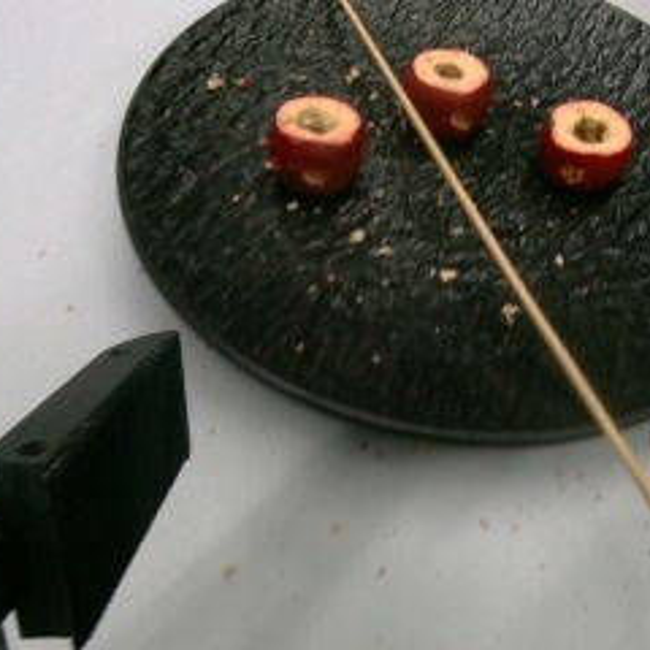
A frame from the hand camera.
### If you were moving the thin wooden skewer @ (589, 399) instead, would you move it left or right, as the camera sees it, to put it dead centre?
left

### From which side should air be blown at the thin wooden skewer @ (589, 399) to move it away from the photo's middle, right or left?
left

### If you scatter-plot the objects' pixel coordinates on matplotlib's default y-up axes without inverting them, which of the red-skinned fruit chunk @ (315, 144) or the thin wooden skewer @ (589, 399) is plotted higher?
the thin wooden skewer

